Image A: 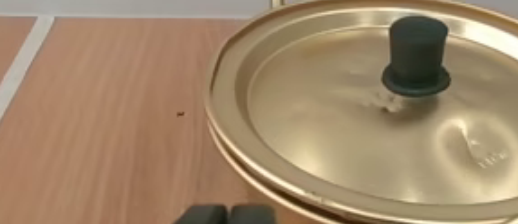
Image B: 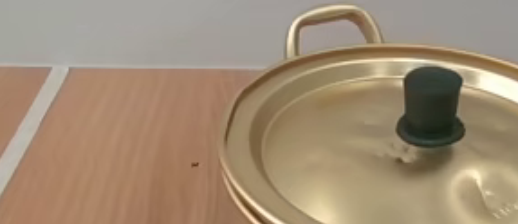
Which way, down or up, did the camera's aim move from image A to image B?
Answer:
up
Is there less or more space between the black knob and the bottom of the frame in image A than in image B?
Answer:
more
